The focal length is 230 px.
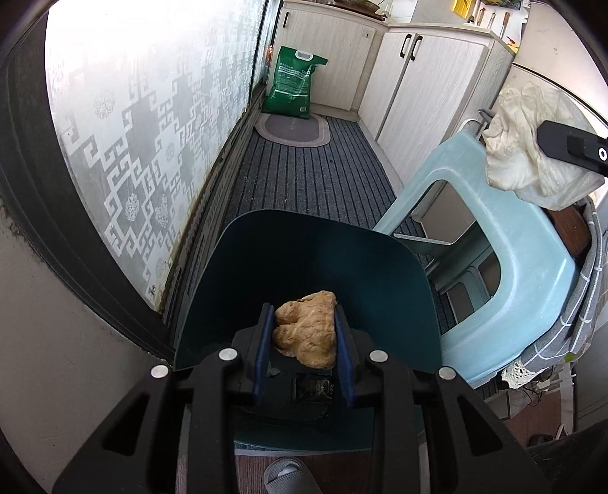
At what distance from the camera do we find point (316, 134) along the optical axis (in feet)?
3.494

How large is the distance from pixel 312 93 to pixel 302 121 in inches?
9.61

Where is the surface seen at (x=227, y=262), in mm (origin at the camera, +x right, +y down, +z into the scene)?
(-77, 11, 233)

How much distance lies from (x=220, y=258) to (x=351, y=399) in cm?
18.1

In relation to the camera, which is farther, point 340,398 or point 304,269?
point 340,398

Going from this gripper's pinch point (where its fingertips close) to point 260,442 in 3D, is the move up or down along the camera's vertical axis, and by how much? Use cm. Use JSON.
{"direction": "down", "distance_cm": 9.8}

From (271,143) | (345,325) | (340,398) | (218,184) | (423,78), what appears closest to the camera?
(345,325)

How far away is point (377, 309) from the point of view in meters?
0.317

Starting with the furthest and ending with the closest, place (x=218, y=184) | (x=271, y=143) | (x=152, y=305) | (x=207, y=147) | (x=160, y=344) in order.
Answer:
1. (x=271, y=143)
2. (x=218, y=184)
3. (x=207, y=147)
4. (x=152, y=305)
5. (x=160, y=344)

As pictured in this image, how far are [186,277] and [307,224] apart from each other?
257 mm

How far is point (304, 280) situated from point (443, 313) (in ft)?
1.551

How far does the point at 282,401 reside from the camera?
1.174 feet

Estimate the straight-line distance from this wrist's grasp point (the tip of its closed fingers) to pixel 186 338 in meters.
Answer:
0.094

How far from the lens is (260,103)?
1056mm

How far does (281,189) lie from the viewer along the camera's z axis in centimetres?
73.4

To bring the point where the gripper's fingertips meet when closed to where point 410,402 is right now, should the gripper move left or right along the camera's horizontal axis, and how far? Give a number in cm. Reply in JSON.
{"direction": "right", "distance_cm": 3.2}

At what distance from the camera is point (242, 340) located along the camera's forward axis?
9.1 centimetres

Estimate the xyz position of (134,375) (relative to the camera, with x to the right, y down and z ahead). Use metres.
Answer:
(-0.139, 0.102, 0.136)

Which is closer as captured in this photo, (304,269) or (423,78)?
(304,269)

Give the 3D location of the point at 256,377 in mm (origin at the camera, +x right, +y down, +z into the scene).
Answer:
(-16, 43, 72)

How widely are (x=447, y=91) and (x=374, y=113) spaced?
60.5 cm

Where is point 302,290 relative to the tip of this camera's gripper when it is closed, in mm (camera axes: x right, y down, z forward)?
(1, 24, 223)

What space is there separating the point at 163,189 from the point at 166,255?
0.332ft

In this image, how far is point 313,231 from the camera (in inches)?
10.56

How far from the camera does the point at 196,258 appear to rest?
422mm

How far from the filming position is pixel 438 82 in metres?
0.518

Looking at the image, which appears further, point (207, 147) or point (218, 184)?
point (218, 184)
